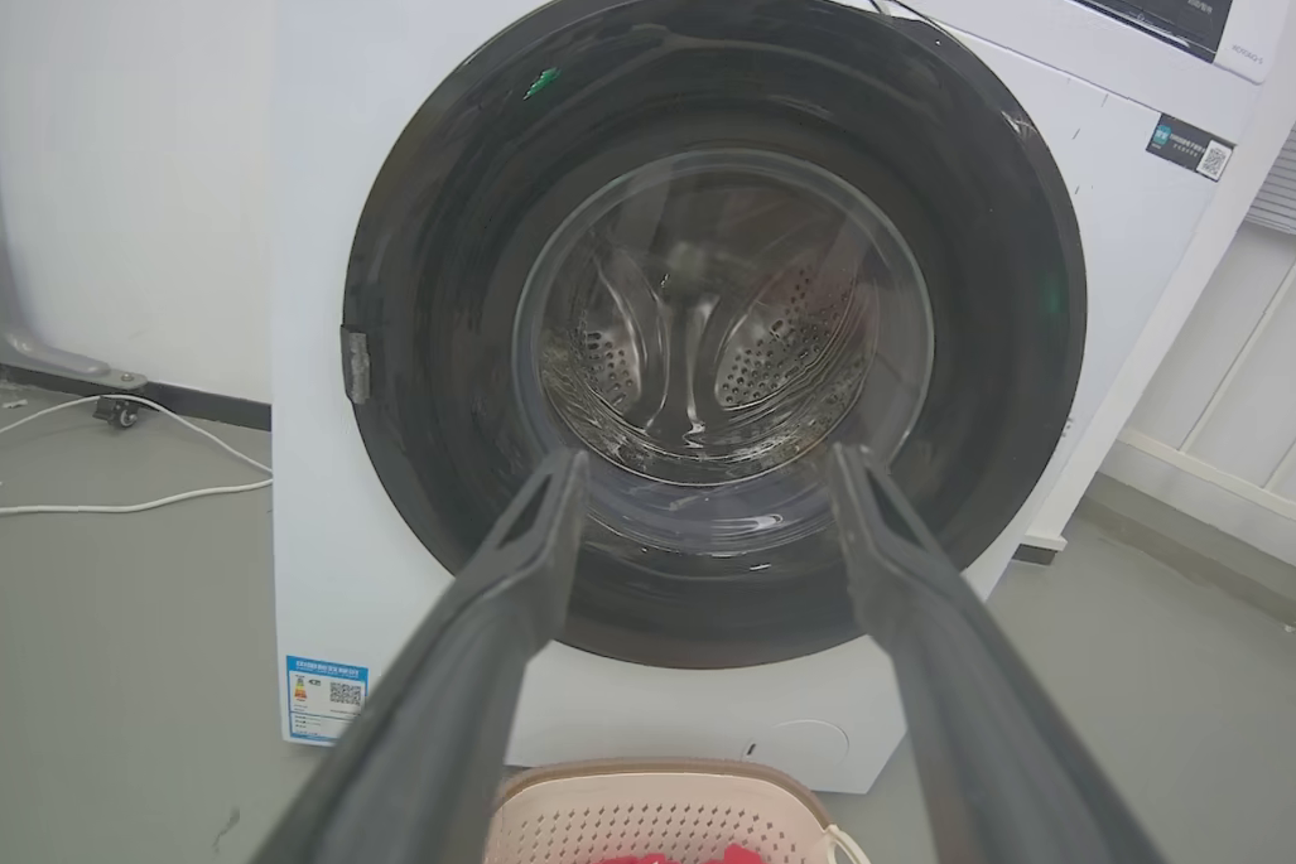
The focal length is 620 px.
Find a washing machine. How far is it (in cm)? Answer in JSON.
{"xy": [704, 231], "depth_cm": 43.6}
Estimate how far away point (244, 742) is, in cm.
59.4
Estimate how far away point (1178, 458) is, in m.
1.764
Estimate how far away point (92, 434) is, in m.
0.916
